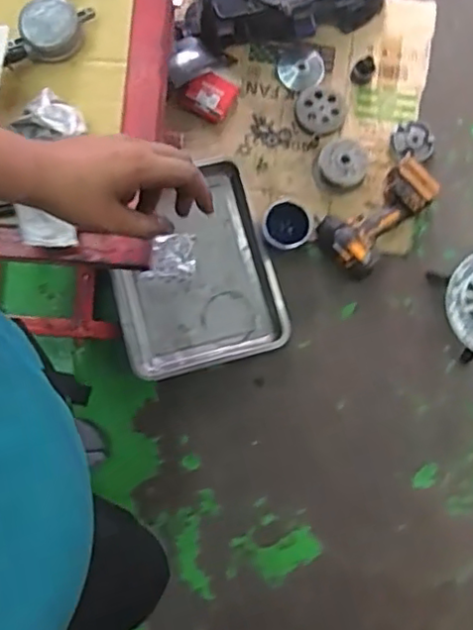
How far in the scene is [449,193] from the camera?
1.466m

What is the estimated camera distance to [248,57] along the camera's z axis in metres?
1.457

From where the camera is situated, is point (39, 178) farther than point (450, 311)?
No

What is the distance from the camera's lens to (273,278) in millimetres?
1434

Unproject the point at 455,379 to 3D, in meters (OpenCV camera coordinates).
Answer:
(0.475, 0.137, 1.418)

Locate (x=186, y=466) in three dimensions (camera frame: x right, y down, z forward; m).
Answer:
(-0.109, 0.320, 1.366)

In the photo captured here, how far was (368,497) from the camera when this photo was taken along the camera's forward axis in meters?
1.393

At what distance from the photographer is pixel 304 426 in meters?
1.409

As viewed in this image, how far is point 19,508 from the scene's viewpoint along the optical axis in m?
0.312

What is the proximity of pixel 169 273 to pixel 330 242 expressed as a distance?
364mm

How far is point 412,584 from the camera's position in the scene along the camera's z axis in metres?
1.339

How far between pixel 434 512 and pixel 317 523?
0.808 feet

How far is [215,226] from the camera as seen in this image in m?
1.406

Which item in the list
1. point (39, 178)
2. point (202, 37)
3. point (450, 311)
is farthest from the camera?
point (202, 37)

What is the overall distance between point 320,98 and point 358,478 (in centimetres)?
86.0

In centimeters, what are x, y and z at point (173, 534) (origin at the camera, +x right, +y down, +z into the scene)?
(-13.6, 45.6, 134.5)

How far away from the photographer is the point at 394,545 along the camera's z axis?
4.471 feet

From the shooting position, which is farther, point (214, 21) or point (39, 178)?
point (214, 21)

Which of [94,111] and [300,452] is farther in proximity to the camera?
[300,452]

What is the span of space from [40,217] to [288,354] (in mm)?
817

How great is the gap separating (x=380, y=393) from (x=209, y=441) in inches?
15.31

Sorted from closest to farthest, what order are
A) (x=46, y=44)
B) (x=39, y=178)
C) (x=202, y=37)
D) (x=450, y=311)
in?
(x=39, y=178), (x=46, y=44), (x=450, y=311), (x=202, y=37)

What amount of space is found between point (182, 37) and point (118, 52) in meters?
0.776
